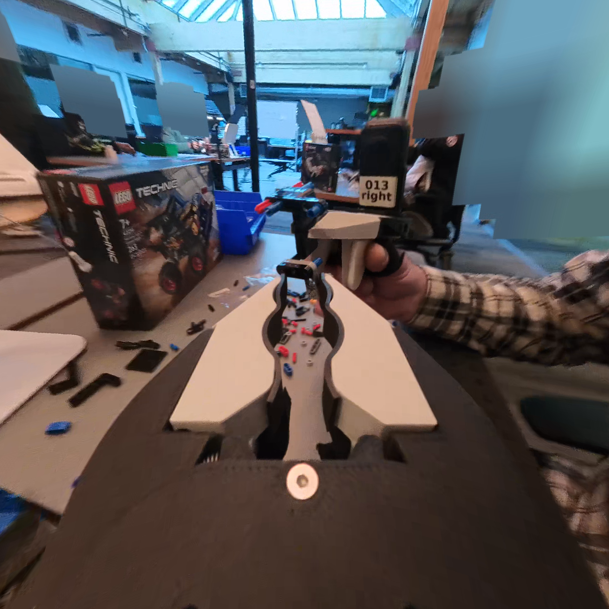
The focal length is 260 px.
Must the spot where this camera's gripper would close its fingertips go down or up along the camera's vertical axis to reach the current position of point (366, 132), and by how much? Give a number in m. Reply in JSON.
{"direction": "up", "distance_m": 0.147}

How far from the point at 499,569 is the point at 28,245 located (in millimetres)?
3475

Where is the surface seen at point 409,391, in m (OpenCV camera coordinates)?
(0.029, 0.024, 0.071)

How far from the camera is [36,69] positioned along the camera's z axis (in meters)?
4.075

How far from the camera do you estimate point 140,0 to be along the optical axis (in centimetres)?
478.3

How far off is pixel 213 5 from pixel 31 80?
3.478 m

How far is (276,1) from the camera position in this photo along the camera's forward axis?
481.5cm

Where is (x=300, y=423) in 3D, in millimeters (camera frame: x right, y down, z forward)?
(-4, 116, 249)

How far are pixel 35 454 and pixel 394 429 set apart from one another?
304mm

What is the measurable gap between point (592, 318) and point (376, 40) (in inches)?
273.23

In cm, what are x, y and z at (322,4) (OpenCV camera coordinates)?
(33.4, -558.4, 476.2)

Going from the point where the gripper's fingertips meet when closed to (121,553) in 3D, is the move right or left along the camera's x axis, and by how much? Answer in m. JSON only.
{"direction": "left", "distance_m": 0.029}

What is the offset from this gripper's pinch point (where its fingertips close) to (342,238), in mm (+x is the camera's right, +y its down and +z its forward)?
(25, -28, 16)

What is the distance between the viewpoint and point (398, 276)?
24.7cm

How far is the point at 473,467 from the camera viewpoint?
55 millimetres

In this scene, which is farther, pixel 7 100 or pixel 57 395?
pixel 7 100

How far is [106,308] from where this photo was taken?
1.081ft

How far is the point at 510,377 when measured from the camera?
1.262 m

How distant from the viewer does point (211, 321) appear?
37.7 cm

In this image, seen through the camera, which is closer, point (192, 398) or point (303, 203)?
point (192, 398)

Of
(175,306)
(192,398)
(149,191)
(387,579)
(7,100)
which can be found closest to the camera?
(387,579)

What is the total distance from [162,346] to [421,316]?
326 mm

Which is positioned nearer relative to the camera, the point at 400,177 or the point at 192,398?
the point at 192,398

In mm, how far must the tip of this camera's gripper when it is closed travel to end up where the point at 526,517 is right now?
125

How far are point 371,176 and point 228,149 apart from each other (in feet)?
11.366

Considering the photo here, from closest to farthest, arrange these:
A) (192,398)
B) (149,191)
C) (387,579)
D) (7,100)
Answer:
(387,579)
(192,398)
(149,191)
(7,100)

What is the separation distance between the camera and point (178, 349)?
32.2cm
